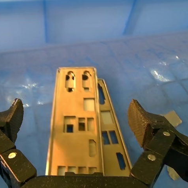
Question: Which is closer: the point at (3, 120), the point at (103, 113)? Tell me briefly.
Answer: The point at (3, 120) is nearer the lens.

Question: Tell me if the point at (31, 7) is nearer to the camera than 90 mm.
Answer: No.

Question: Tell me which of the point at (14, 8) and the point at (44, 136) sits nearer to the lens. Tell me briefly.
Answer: The nearer one is the point at (44, 136).

